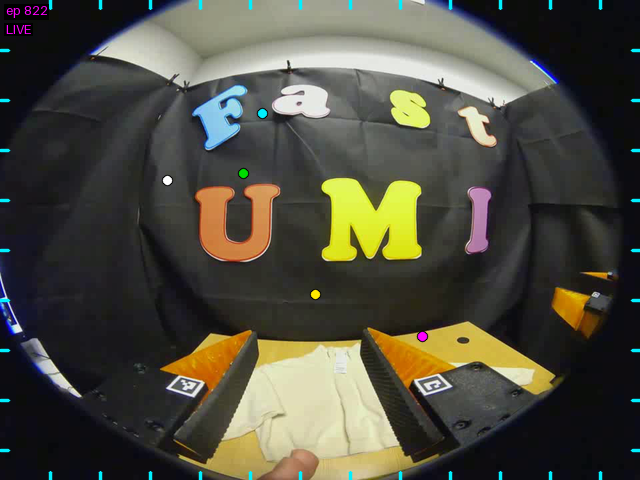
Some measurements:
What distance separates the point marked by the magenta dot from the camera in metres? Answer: 0.654 meters.
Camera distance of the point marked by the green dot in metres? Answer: 0.670 meters.
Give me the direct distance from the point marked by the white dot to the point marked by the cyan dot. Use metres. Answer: 0.469 meters.
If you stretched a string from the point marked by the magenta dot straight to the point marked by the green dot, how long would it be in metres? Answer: 0.929 meters.
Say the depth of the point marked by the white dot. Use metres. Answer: 0.634 meters.
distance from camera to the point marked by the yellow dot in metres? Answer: 0.669 meters.
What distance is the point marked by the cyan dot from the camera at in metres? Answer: 0.669 meters.
